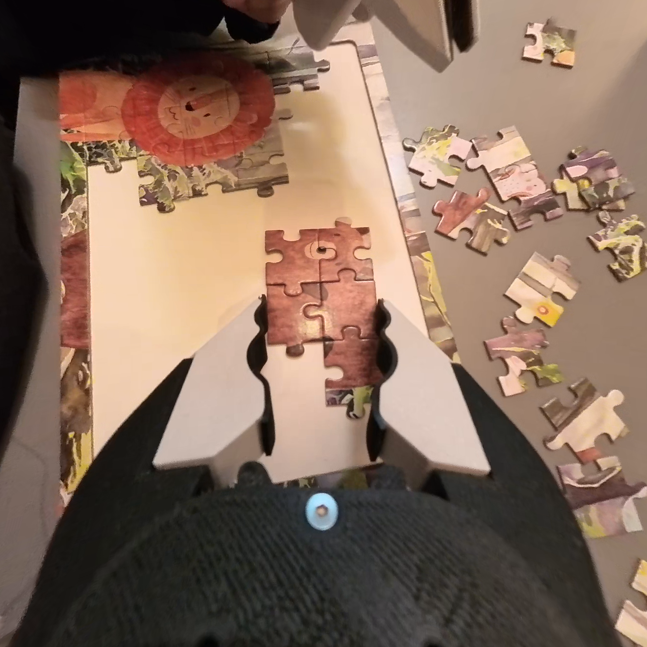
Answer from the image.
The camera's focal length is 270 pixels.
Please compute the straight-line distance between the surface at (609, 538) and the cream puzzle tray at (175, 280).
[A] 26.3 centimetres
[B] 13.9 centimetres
[A]
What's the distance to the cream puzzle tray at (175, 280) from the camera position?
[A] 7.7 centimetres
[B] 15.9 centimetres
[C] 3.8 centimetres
[B]
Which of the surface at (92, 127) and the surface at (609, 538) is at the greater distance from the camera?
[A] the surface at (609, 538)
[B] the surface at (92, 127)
[B]
